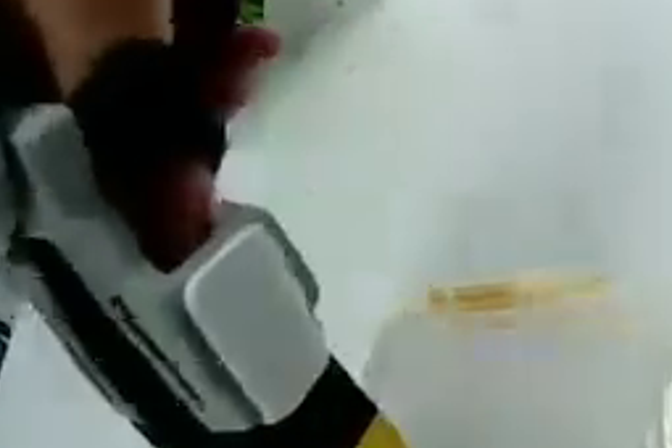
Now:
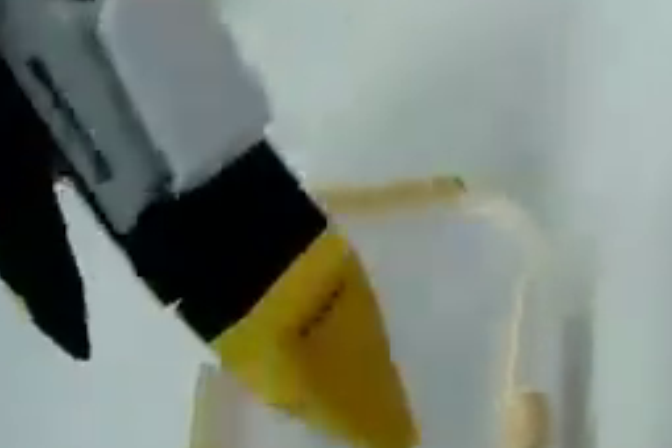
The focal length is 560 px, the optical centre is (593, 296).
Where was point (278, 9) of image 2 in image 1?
[365, 108]
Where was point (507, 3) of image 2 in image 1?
[602, 104]
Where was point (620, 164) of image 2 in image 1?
out of view
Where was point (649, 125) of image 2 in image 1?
out of view
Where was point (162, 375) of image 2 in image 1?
out of view
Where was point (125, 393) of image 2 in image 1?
out of view
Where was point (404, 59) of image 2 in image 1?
[505, 160]
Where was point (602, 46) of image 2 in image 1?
out of view
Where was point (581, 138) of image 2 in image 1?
out of view
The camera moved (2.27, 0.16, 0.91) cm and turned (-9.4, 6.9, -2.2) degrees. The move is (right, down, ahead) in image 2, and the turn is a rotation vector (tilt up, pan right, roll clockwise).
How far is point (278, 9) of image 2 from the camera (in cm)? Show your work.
Same point in image 1: (365, 108)
Lens distortion: too large to triangulate
Estimated depth ≈ 34.0 cm
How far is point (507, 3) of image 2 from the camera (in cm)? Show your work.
Same point in image 1: (602, 104)
Lens distortion: too large to triangulate
Estimated depth ≈ 28.6 cm
